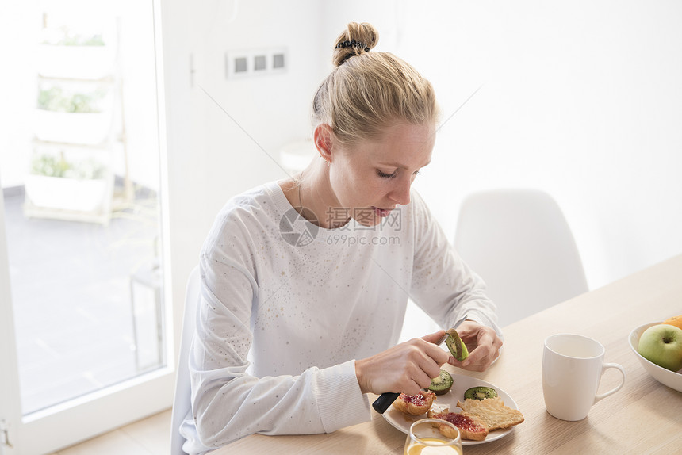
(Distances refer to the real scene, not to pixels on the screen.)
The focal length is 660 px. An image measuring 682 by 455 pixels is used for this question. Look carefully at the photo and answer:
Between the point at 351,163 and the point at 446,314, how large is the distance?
1.42 ft

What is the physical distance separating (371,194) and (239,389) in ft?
1.26

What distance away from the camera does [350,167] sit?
113 cm

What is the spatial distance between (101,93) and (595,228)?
154cm

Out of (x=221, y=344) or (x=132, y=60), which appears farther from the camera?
(x=132, y=60)

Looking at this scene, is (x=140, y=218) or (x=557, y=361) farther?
(x=140, y=218)

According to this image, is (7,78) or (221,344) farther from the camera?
(7,78)

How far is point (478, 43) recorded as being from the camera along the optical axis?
2111 mm

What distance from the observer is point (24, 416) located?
2.02 metres

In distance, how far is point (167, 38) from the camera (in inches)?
80.8

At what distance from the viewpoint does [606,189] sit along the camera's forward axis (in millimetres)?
1920

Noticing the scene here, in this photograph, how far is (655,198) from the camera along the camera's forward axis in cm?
183

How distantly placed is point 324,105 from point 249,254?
294 millimetres

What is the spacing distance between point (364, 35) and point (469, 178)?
3.72 ft

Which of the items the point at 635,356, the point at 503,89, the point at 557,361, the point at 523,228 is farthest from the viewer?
the point at 503,89

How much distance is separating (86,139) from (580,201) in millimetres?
1508

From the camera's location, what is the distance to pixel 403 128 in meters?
1.09

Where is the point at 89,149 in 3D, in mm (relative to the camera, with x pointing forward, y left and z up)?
(2045, 775, 240)

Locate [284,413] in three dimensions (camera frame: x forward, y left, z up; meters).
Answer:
(0.95, 0.08, -0.27)

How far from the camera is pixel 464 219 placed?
68.5 inches

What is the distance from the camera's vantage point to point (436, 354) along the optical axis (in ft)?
3.18

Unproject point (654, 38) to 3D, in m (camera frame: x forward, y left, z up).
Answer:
(1.76, -0.83, 0.50)

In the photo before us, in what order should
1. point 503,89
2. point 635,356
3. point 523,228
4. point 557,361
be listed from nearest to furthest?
point 557,361 < point 635,356 < point 523,228 < point 503,89
